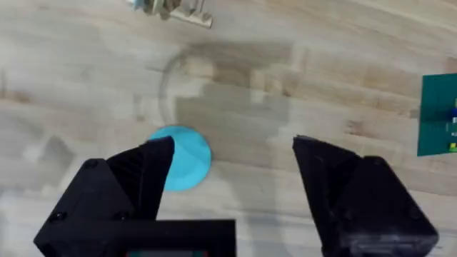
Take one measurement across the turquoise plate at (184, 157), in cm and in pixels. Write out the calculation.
True size ≈ 11.3 cm
Opposite edges: (174, 126), (192, 187)
Apparent size = √((192 − 174)² + (187 − 126)²) = 64 px
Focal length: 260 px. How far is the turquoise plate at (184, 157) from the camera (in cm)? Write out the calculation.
Distance from the camera = focal length × true size / apparent size = 260 × 11.3 / 64 = 45.9 cm
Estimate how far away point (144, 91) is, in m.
0.421
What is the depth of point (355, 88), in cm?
47.7
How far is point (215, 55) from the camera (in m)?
0.428
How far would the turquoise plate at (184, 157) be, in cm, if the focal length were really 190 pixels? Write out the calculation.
Distance from the camera = focal length × true size / apparent size = 190 × 11.3 / 64 = 33.5 cm
